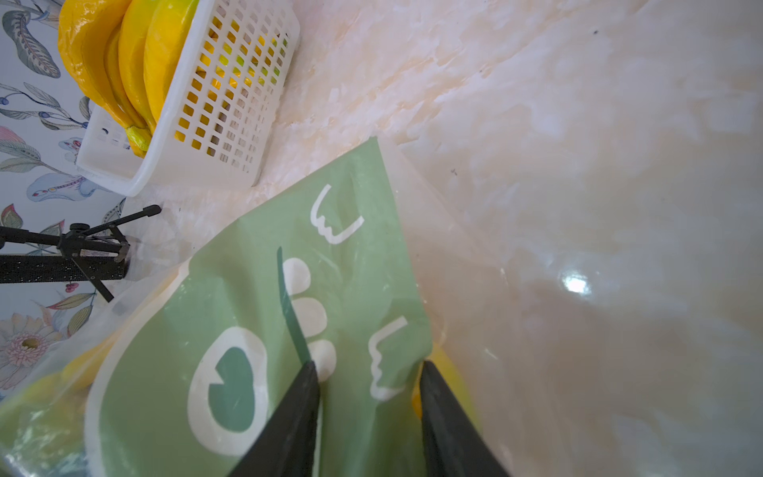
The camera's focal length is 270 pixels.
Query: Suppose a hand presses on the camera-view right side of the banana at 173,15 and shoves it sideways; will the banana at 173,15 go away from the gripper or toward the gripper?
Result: away from the gripper
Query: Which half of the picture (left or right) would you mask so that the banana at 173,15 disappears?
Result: left
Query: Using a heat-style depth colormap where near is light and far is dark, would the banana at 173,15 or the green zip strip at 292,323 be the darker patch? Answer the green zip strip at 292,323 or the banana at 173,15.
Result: the banana
